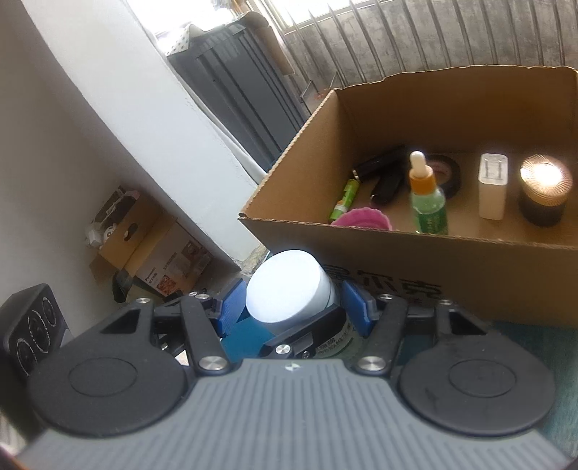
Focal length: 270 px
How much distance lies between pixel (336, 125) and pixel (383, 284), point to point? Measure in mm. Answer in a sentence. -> I get 219 millimeters.
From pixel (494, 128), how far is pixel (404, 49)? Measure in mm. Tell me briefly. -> About 1578 millimeters apart.
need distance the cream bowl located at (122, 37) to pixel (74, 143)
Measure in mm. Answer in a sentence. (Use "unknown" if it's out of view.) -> unknown
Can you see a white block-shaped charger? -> Yep
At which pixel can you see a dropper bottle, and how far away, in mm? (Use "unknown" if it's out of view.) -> (427, 202), 211 millimeters
